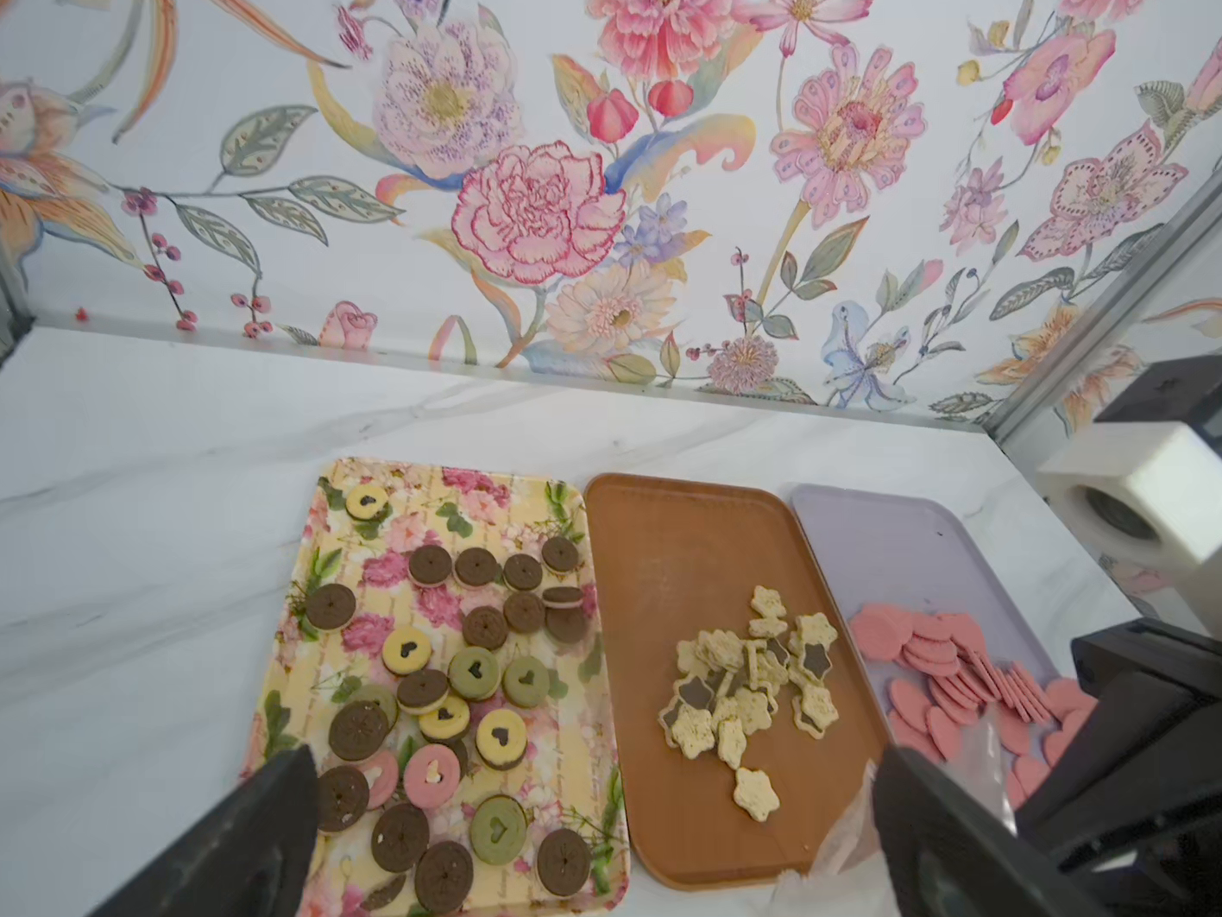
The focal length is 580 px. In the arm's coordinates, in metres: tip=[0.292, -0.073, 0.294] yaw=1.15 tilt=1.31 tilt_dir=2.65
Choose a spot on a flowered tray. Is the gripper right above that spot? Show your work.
Flowered tray: at (455, 508)
Where the gripper would land: below the picture
Error right in the picture ≈ -0.044 m
Error up in the picture ≈ 0.289 m
Picture right, in the arm's axes = (cos(yaw), sin(yaw)) = (cos(1.15), sin(1.15)) = (0.408, 0.913)
Picture up, in the arm's axes = (-sin(yaw), cos(yaw)) = (-0.913, 0.408)
Move = error right × picture right + error up × picture up = -0.044 × (0.408, 0.913) + 0.289 × (-0.913, 0.408) = (-0.282, 0.078) m
New position = tip + move = (0.292, -0.073) + (-0.282, 0.078) = (0.010, 0.005) m
Distance to move = √((-0.282)² + 0.078²) = 0.293 m
Lined up (within 0.02 m)? 0.293 ≥ 0.02, so no
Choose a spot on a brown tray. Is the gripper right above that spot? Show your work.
Brown tray: at (685, 540)
Where the gripper would land: below the picture
Error right in the picture ≈ 0.161 m
Error up in the picture ≈ 0.304 m
Picture right, in the arm's axes = (cos(yaw), sin(yaw)) = (cos(1.15), sin(1.15)) = (0.408, 0.913)
Picture up, in the arm's axes = (-sin(yaw), cos(yaw)) = (-0.913, 0.408)
Move = error right × picture right + error up × picture up = 0.161 × (0.408, 0.913) + 0.304 × (-0.913, 0.408) = (-0.212, 0.271) m
New position = tip + move = (0.292, -0.073) + (-0.212, 0.271) = (0.080, 0.198) m
Distance to move = √((-0.212)² + 0.271²) = 0.344 m
Lined up (within 0.02 m)? 0.344 ≥ 0.02, so no
